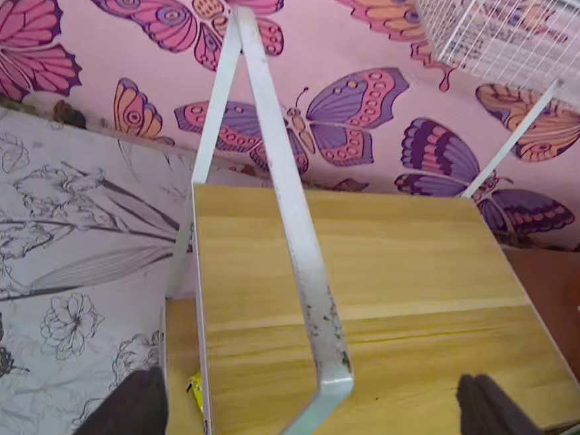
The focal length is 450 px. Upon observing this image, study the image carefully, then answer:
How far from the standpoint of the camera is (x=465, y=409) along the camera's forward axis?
9.8 cm

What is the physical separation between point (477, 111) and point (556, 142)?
146mm

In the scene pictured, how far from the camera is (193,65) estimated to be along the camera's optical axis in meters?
0.585

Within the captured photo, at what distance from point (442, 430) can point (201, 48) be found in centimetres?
47.3

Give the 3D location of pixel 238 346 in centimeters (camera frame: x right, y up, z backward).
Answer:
(-3.1, -7.2, -29.5)

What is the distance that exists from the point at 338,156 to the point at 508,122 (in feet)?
0.822

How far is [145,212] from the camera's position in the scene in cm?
58.0

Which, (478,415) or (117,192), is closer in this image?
(478,415)

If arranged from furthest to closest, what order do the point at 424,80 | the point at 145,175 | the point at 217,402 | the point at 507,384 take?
the point at 145,175 > the point at 424,80 > the point at 507,384 > the point at 217,402

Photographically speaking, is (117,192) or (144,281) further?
(117,192)

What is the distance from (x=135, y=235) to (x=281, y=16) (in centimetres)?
30.4

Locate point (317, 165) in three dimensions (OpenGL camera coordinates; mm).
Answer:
(43, 79, -685)

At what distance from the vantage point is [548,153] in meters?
0.661

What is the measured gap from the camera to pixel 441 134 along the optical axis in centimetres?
63.4

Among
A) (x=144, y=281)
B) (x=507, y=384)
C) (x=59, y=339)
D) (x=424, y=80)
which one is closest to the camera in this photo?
(x=507, y=384)

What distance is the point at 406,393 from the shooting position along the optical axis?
0.312m

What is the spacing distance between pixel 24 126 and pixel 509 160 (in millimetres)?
692

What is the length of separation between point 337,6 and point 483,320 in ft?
1.180

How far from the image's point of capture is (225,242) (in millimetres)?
334

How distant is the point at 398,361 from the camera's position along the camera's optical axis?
324mm

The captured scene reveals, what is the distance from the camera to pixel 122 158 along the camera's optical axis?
24.31 inches

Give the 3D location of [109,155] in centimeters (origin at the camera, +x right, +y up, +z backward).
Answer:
(-24.2, 8.2, -61.2)

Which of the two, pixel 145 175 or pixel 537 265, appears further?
pixel 145 175
